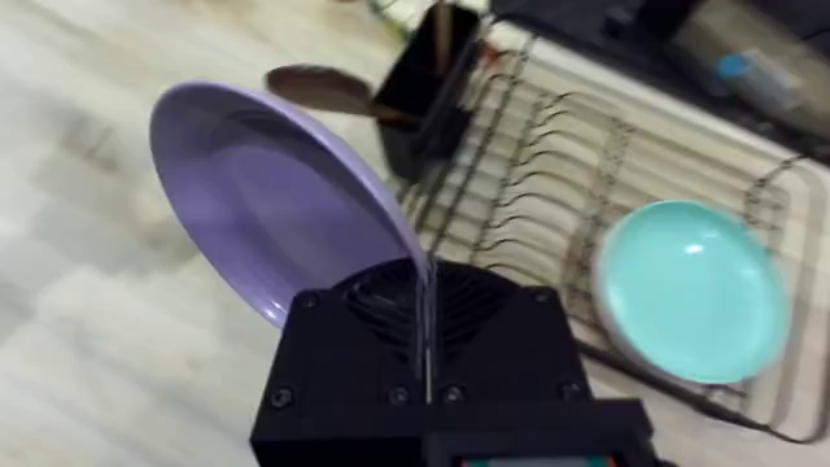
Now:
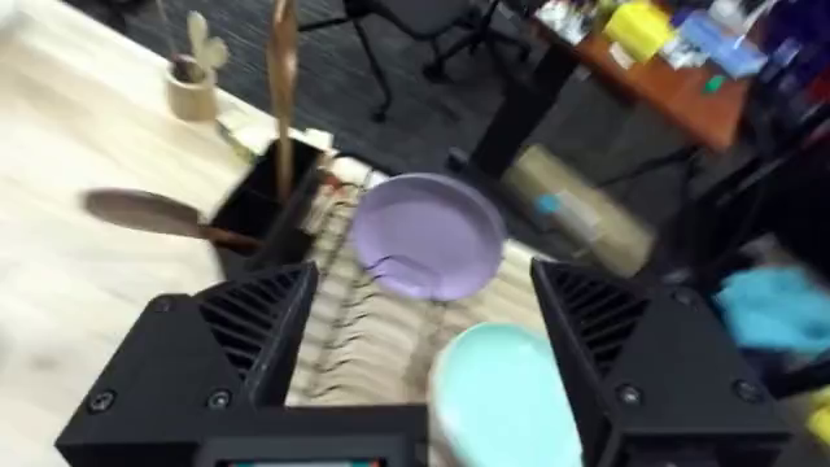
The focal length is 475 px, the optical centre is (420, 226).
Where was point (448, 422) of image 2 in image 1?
[614, 306]
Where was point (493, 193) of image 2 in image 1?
[659, 58]
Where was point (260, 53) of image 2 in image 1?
out of view
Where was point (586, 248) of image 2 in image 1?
[776, 118]
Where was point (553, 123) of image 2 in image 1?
out of view
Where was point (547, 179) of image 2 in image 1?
[733, 36]
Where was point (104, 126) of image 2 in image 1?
[266, 14]
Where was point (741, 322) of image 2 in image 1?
out of view
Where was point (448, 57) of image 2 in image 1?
out of view
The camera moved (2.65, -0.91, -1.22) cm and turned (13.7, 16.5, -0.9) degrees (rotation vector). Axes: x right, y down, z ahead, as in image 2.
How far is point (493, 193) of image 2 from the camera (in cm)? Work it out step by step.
Same point in image 1: (659, 58)
Lens distortion: small
Without the rotation = (659, 58) rotated by (-13.7, -16.5, 0.9) degrees = (499, 190)
Parallax in x = 499 − 493 = 6 px, too small to triangulate
Depth by eye ≈ 193.8 cm
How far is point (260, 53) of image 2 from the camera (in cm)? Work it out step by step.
Same point in image 1: out of view, so can't triangulate
Depth by eye ≈ 203.8 cm
